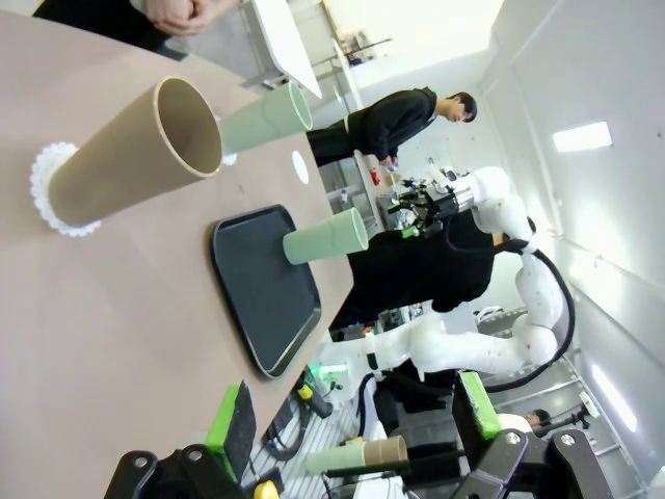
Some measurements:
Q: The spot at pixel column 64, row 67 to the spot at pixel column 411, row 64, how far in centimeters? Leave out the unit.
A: 398
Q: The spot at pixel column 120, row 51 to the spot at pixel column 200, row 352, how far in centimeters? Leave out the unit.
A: 42
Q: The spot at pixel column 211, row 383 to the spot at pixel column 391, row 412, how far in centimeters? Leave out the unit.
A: 236
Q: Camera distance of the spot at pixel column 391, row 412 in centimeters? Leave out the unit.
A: 252
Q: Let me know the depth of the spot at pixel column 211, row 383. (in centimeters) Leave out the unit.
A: 44
